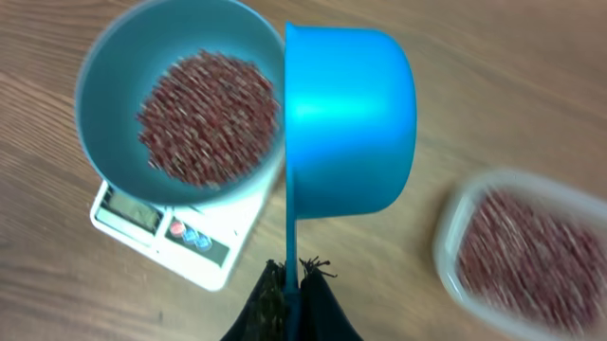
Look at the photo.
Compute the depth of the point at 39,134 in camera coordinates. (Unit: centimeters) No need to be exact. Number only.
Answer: 34
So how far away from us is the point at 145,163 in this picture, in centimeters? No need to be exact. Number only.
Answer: 27
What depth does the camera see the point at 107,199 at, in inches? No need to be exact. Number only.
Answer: 12
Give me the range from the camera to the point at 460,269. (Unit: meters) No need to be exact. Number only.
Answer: 0.24
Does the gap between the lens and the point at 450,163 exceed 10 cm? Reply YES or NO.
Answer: YES
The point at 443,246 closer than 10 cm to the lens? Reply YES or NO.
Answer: NO
